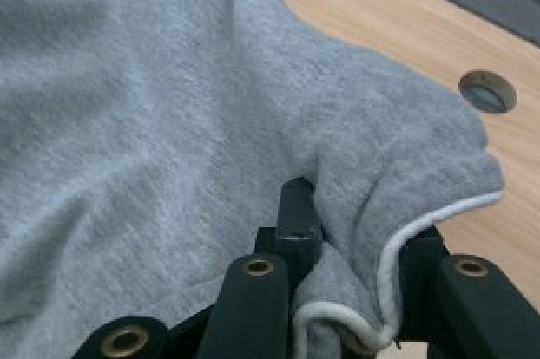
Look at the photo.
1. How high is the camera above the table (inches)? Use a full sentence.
The lens's height over the table is 9.1 inches.
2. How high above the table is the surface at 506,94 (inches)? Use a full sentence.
Measured up from the table, the surface at 506,94 is at 0.0 inches.
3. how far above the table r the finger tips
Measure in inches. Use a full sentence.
The fingertips are 5.2 inches off the table.
